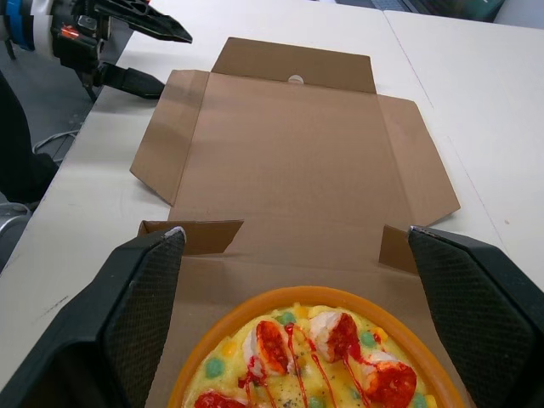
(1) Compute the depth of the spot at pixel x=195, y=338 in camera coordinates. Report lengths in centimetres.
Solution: 21.9 cm
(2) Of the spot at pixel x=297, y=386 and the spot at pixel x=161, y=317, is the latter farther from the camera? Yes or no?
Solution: no
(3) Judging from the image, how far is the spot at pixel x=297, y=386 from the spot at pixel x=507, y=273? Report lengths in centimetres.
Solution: 15.7 cm
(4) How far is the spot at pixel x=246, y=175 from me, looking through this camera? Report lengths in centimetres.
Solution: 31.2 cm
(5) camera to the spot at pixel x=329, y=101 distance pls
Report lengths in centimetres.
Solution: 40.1 cm
